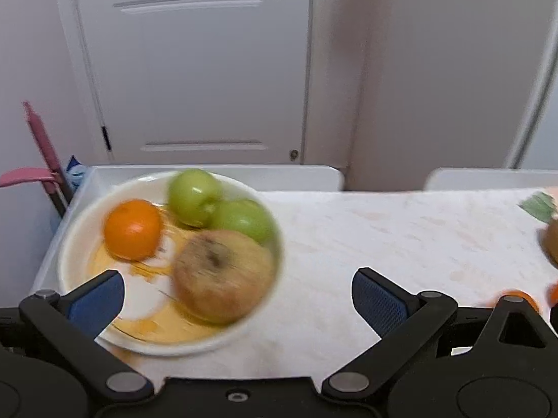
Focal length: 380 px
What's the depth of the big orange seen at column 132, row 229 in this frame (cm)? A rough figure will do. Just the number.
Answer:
31
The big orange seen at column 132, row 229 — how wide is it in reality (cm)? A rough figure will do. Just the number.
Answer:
5
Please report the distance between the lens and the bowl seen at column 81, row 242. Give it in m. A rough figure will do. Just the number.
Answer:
0.33
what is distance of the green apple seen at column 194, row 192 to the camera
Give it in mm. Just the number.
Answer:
336
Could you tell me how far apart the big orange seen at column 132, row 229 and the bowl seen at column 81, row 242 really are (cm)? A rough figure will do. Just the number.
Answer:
6
